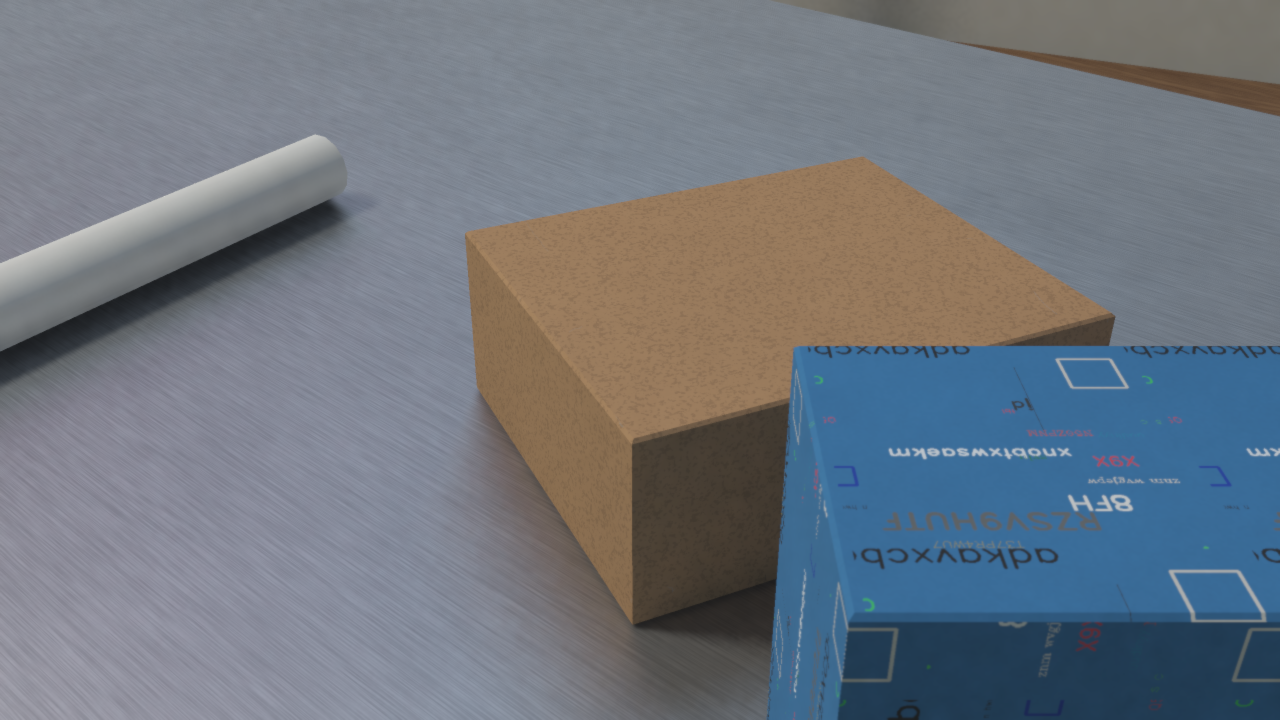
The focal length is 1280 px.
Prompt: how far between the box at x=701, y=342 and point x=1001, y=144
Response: Approx. 29.7 cm.

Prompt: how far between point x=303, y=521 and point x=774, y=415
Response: Approx. 12.9 cm.

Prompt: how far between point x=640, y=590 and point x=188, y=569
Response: Approx. 11.3 cm.

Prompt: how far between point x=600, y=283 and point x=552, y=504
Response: Approx. 5.9 cm.

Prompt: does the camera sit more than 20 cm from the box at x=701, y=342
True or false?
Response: True.

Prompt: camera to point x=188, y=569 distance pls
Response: Approx. 31.4 cm.

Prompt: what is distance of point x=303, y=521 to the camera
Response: Approx. 33.0 cm.

